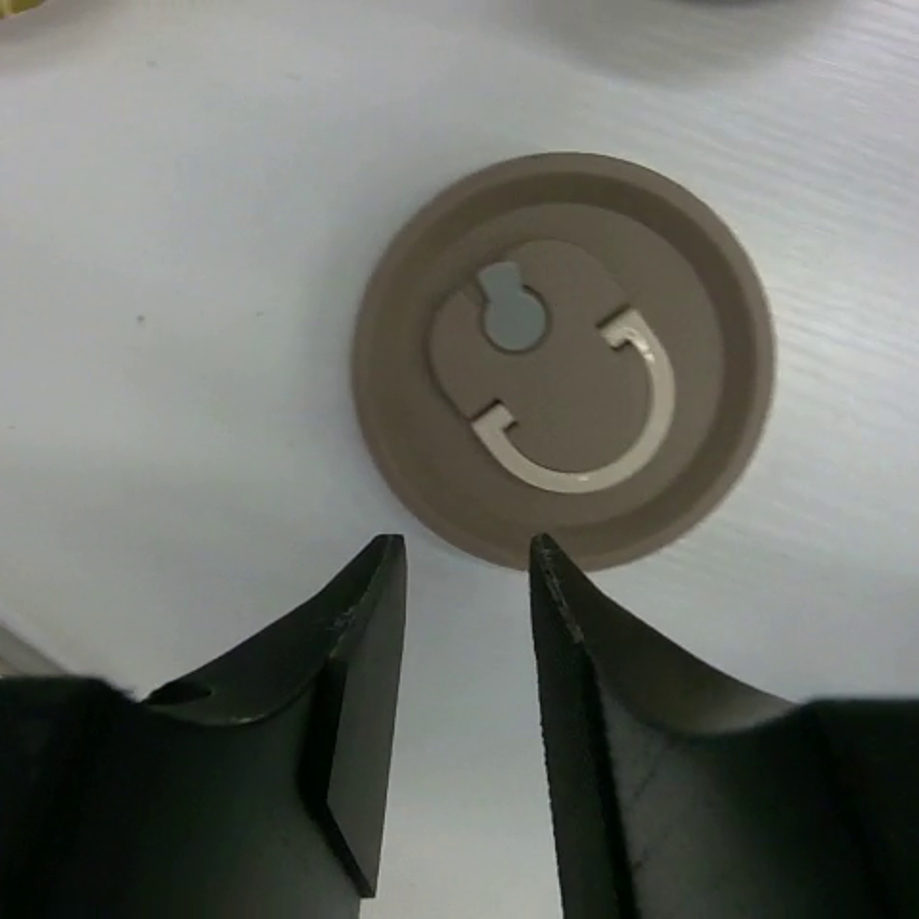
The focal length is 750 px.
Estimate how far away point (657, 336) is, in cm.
20.1
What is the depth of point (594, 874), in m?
0.071
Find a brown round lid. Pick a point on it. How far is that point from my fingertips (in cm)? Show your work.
Where the fingertips would meet: pixel (462, 557), depth ≈ 14.9 cm
Brown round lid: pixel (565, 358), depth ≈ 20.4 cm
Forward = object depth − fingertip depth = 20.4 − 14.9 = 5.5 cm
Right of the fingertips ≈ 2.8 cm
Down from the fingertips ≈ -4.7 cm
Straight-line distance = √(forward² + right² + down²) = √(5.5² + 2.8² + (-4.7)²) = 7.8 cm
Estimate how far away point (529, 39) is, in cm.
20.0
